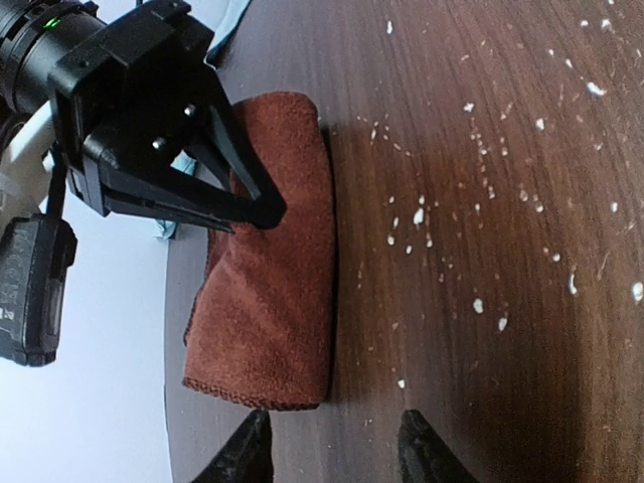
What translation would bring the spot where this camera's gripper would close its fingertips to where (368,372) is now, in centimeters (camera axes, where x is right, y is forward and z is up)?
(1.4, 3.7, 0.4)

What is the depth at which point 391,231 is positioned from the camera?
131 millimetres

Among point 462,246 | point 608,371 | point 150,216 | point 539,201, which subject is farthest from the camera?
point 150,216

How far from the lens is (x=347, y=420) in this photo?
13.5 centimetres

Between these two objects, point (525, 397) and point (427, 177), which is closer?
point (525, 397)

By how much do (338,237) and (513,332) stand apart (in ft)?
0.30

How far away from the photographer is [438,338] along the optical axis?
0.350 feet

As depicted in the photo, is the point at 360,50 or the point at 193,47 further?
the point at 360,50

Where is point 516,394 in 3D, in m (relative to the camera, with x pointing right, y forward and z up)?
(0.053, 0.081, -0.041)

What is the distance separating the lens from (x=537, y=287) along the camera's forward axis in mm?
82

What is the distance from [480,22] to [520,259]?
92 millimetres

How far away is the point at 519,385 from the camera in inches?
3.18

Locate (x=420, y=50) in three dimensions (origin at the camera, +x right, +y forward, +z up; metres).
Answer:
(0.039, 0.127, 0.088)

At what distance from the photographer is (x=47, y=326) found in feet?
0.29

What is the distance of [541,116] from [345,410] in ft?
0.44

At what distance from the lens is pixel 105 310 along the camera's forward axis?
459 millimetres

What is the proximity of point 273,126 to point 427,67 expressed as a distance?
0.252 ft

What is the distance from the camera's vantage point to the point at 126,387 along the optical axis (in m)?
0.45

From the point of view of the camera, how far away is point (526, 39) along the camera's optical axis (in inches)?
3.41

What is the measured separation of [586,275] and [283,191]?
4.93 inches

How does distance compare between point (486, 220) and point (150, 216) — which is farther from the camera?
point (150, 216)

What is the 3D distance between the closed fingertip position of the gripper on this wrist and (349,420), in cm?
4.6

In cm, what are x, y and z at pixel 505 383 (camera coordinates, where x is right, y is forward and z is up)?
(5.1, 8.4, -3.8)

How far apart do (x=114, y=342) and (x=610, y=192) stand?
596 mm

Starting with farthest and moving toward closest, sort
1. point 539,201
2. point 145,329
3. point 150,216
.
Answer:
point 145,329
point 150,216
point 539,201

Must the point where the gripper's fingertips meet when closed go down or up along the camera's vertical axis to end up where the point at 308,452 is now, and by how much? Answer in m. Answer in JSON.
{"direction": "down", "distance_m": 0.051}

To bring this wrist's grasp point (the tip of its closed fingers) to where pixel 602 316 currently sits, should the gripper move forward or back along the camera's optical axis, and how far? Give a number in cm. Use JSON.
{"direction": "back", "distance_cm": 2.8}
